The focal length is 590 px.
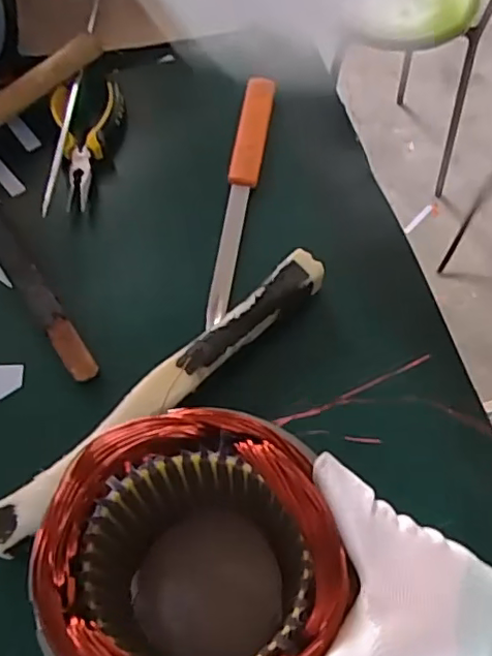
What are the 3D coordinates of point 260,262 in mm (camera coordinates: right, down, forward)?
(14, -54, 536)

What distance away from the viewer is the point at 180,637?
1.201 ft

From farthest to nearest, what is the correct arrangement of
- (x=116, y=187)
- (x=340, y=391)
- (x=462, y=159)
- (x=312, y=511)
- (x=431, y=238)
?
1. (x=462, y=159)
2. (x=431, y=238)
3. (x=116, y=187)
4. (x=340, y=391)
5. (x=312, y=511)

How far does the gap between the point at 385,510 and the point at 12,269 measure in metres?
0.394

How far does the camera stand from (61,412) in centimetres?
45.8

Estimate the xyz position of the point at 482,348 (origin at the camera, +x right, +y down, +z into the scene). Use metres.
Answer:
(0.546, 0.053, 1.358)

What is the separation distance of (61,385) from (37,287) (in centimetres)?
8.7

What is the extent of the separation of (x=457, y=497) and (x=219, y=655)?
0.716 ft

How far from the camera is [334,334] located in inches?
20.61

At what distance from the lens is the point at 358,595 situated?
0.249 m

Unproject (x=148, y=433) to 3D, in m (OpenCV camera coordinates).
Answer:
(-0.044, 0.049, 0.264)

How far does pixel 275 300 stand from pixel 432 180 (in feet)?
4.051

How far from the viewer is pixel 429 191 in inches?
62.01

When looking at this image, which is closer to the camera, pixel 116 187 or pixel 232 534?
pixel 232 534

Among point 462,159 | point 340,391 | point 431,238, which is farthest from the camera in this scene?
point 462,159

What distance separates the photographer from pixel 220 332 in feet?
1.507

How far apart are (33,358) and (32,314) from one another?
3.8cm

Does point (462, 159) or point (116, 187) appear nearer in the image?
point (116, 187)

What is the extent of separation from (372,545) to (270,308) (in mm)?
251

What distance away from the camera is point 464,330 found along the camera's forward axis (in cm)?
137.9

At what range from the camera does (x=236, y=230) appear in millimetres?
547

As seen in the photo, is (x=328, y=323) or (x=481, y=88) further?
(x=481, y=88)

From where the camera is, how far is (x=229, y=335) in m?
0.459
